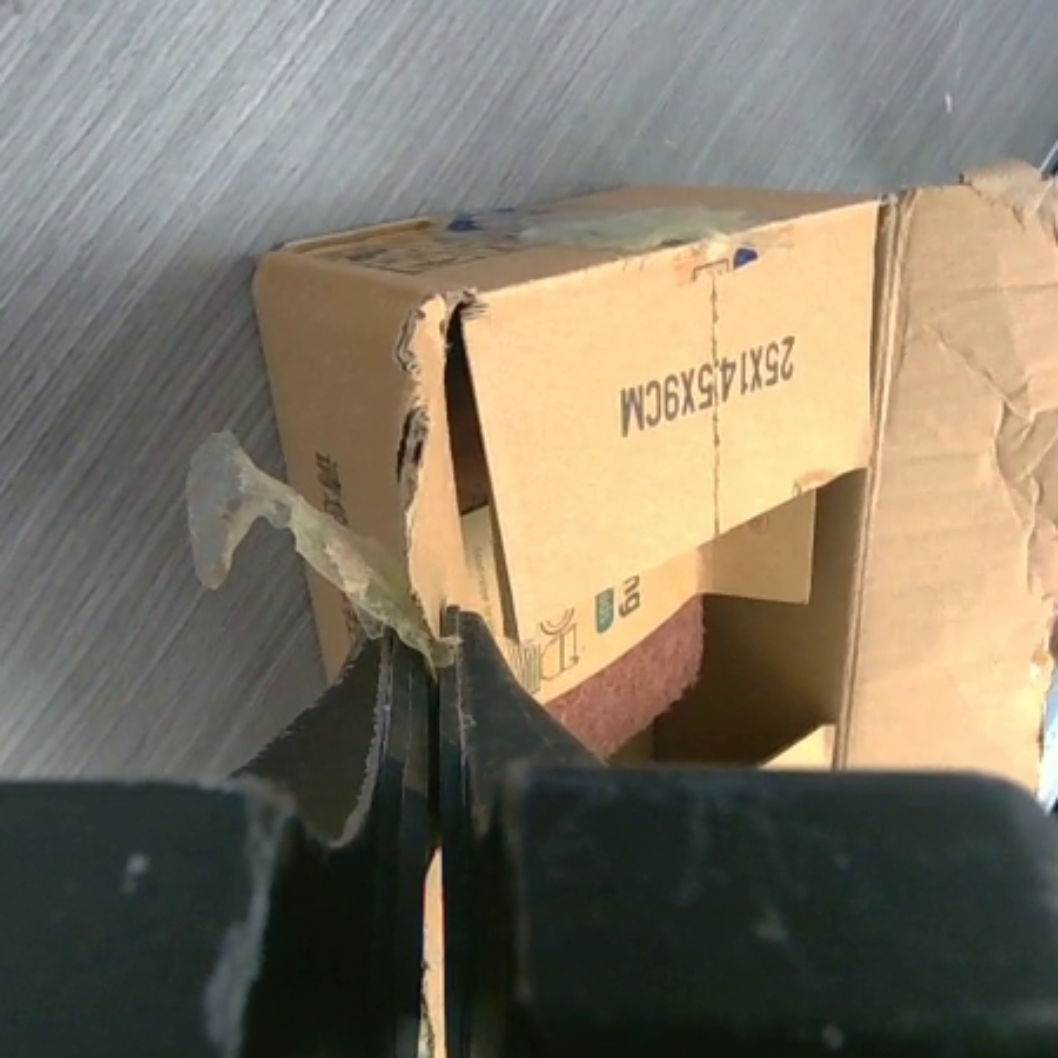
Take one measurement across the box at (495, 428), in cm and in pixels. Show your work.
Actual size ≈ 16.5 cm
Endpoints: (284, 458), (868, 376)
Size in the image = √((868 - 284)² + (458 - 376)²) = 590 px
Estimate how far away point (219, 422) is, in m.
0.25
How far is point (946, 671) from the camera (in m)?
0.30
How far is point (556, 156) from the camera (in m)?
0.29
